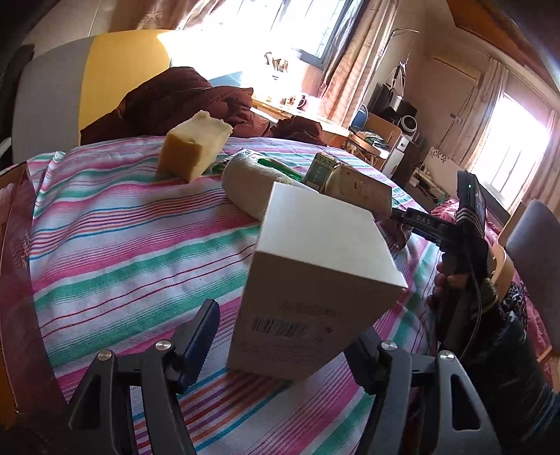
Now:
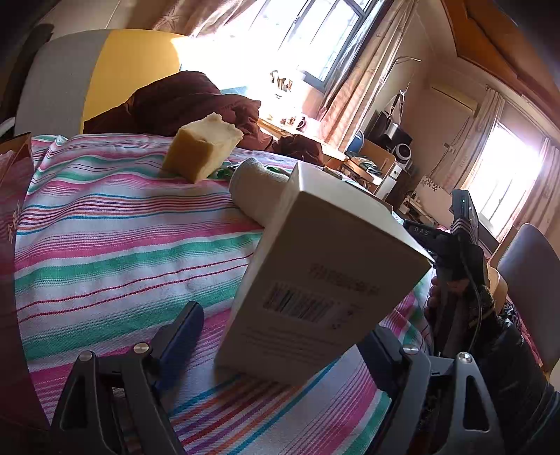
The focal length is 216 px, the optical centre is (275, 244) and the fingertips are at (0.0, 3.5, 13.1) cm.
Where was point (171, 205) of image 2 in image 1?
[167, 209]
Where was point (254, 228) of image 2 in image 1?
[248, 222]
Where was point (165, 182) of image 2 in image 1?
[161, 185]
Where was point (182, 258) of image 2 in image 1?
[178, 262]
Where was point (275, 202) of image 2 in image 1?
[265, 195]
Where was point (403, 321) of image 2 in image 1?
[400, 308]
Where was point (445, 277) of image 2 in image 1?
[450, 264]
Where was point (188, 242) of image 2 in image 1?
[184, 245]
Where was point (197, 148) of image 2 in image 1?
[186, 150]
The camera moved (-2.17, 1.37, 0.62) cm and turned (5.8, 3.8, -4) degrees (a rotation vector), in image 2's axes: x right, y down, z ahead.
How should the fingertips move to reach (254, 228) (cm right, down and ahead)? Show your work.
In image 1: (248, 222)
Lens distortion: small
With the camera's turn undone = (248, 222) rotated by (-5.8, -3.8, 4) degrees = (234, 241)
Disparity in x = 234 - 254 = -20 px
Pixels from centre = 234 - 275 = -41 px
Depth = (focal length · move right - pixels from centre · move ahead) / disparity = (216 · (-2.17) - (-41) · 0.62) / (-20) = (-468.72 - (-25.42)) / (-20) = -443.3 / (-20) = 22.2 cm
Right of the camera = (x - centre x) · depth / focal length = (254 - 275) · 22.2 / 216 = -2.2 cm
Down from the camera = (y - centre y) · depth / focal length = (228 - 244) · 22.2 / 216 = -1.6 cm
From the fingertips = (right, down, depth) - fingertips = (-2.2, -1.6, 22.2) - (0.0, 3.5, 13.1) = (-2.2, -5.1, 9.1) cm
If I closed now, would that point be between the fingertips? no
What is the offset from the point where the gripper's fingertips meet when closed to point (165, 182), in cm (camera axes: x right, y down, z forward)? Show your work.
In image 1: (161, 185)
Lens distortion: too large to triangulate
Estimated depth ≈ 22.1 cm
Right of the camera ≈ -12.9 cm
Down from the camera ≈ -7.3 cm
From the fingertips = (right, down, depth) - fingertips = (-12.9, -7.3, 22.1) - (0.0, 3.5, 13.1) = (-12.9, -10.8, 9.0) cm
If I closed now, would that point be between the fingertips? no
